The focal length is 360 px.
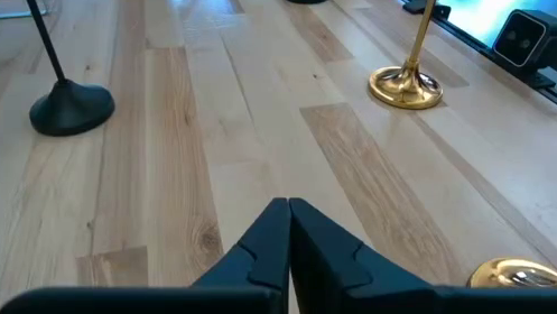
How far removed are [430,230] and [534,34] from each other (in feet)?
0.826

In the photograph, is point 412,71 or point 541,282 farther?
point 412,71

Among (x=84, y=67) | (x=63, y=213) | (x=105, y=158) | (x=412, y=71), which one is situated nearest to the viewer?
(x=63, y=213)

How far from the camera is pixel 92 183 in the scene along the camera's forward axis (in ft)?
0.836

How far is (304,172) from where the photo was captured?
27.3cm

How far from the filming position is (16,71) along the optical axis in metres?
0.365

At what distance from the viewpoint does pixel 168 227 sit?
23.0 cm

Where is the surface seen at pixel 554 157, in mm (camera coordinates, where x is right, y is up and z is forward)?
(218, 0, 298)

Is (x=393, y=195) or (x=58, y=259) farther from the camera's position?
(x=393, y=195)

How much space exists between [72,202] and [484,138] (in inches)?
12.79

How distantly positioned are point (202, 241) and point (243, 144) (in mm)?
96

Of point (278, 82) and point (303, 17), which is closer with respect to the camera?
point (278, 82)

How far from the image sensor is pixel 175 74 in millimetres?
370

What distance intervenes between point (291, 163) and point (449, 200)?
11.4 cm

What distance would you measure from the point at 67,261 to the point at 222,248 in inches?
3.62

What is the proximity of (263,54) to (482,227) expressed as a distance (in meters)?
0.276

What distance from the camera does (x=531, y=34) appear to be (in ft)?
1.185

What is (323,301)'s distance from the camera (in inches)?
2.78

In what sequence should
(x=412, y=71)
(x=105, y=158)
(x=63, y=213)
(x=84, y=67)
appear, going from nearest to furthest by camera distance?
(x=63, y=213), (x=105, y=158), (x=412, y=71), (x=84, y=67)

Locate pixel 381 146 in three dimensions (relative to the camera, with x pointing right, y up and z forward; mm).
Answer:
(83, 9, 299)

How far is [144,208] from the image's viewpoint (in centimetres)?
24.1

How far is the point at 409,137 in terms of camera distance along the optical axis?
309 millimetres

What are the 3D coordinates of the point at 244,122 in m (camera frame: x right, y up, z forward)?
(-0.030, 0.030, 0.314)
